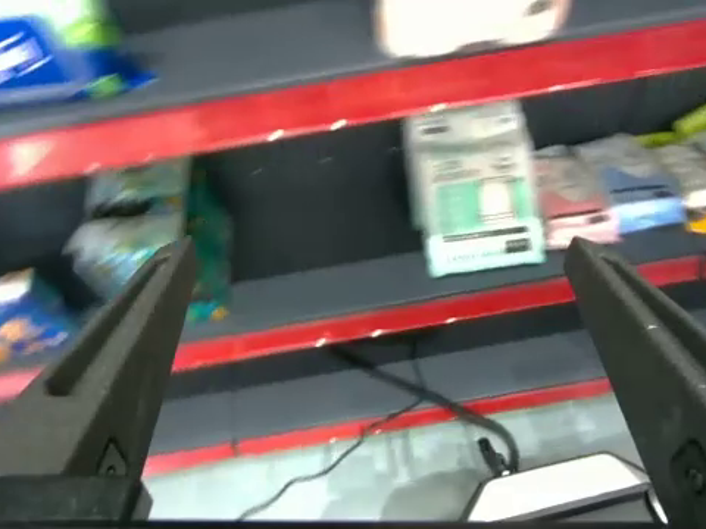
[INFO] more distant: pixel 437,328 or pixel 474,265: pixel 437,328
[INFO] pixel 671,37 depth from viewpoint: 41.4 cm
[INFO] pixel 572,325 camera depth: 105.5 cm
[INFO] est. distance pixel 339,404 to pixel 341,423: 4.0 cm
[INFO] pixel 341,423 camera distance: 93.6 cm
[INFO] pixel 397,350 depth (from camera): 102.2 cm
